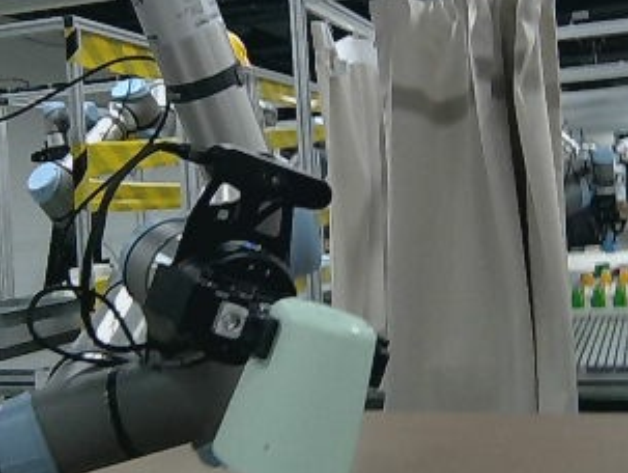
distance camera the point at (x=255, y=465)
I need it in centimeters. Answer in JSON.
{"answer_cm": 59.2}
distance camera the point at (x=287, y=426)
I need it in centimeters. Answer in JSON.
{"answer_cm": 59.1}
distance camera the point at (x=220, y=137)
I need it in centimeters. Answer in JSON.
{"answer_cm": 75.4}
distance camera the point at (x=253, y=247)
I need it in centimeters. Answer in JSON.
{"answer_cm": 68.7}
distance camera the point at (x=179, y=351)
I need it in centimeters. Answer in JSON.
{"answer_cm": 65.7}
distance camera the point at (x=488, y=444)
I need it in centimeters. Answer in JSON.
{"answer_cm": 107.0}
